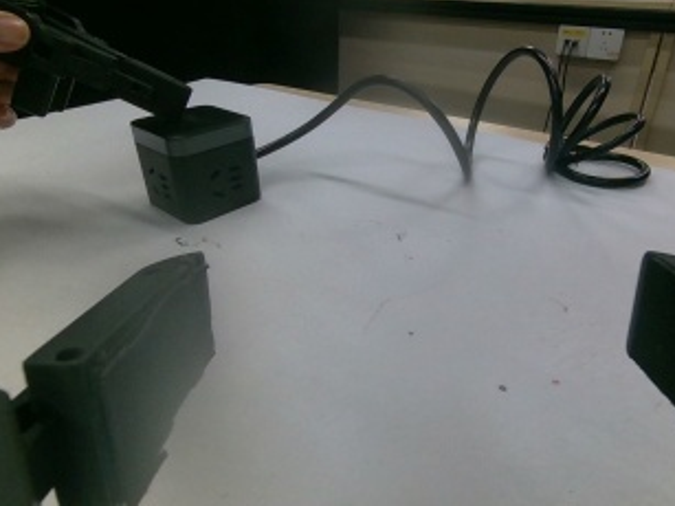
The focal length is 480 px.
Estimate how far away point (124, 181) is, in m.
0.36
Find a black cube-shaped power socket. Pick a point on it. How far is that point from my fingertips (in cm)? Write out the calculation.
Where the fingertips would meet: pixel (415, 269), depth ≈ 11.2 cm
Black cube-shaped power socket: pixel (194, 148), depth ≈ 28.2 cm
Forward = object depth - fingertip depth = 28.2 - 11.2 = 17.0 cm
Right of the fingertips ≈ -11.7 cm
Down from the fingertips ≈ -6.1 cm
Total distance = √(forward² + right² + down²) = √(17.0² + (-11.7)² + (-6.1)²) = 21.5 cm
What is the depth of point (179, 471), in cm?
15.5
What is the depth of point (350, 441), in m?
0.17
